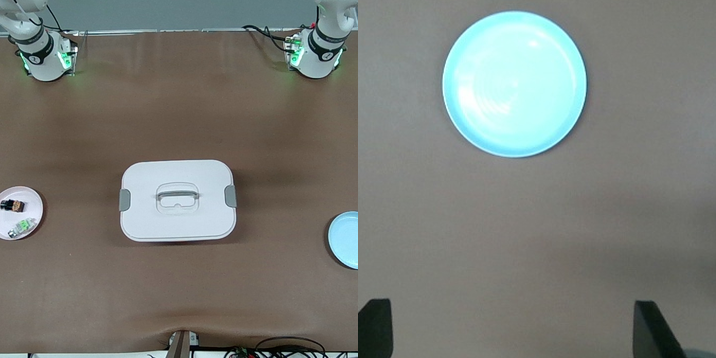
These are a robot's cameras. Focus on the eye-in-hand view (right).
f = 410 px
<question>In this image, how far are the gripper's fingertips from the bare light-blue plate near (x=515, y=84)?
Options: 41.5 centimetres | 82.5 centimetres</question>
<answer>41.5 centimetres</answer>
